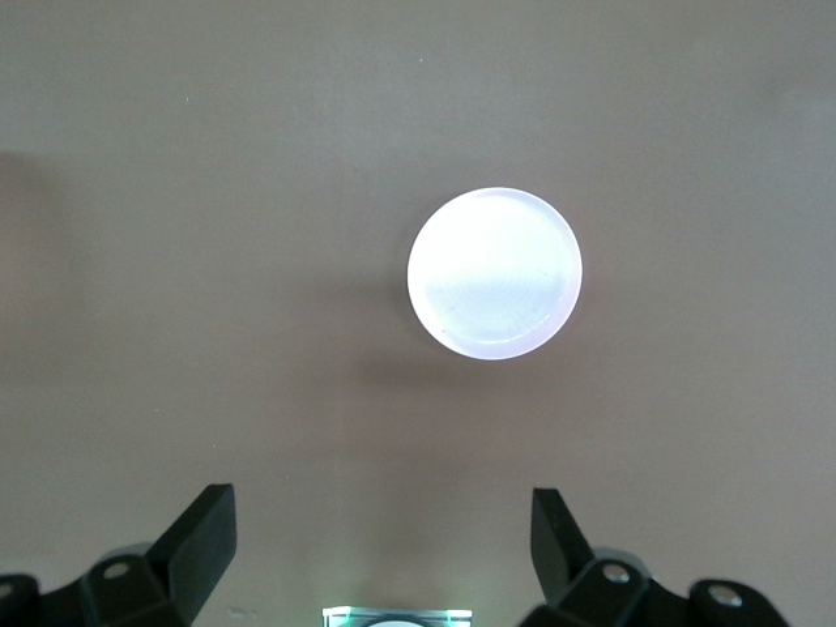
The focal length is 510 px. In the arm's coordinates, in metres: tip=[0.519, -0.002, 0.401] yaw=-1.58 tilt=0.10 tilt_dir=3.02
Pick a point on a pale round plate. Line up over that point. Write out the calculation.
Pale round plate: at (494, 271)
Spot straight below the gripper: (411, 293)
Gap right in the image ≈ 0.091 m
Gap up in the image ≈ 0.022 m
Image right, in the arm's axes = (cos(yaw), sin(yaw)) = (cos(-1.58), sin(-1.58)) = (-0.009, -1.000)
Image up, in the arm's axes = (-sin(yaw), cos(yaw)) = (1.000, -0.009)
Move = gap right × image right + gap up × image up = 0.091 × (-0.009, -1.000) + 0.022 × (1.000, -0.009) = (0.021, -0.091) m
Goal = tip + move = (0.519, -0.002) + (0.021, -0.091) = (0.540, -0.093) m
Length of the move = √(0.021² + (-0.091)²) = 0.093 m
Lined up already (within 0.02 m)? 0.093 ≥ 0.02, so no
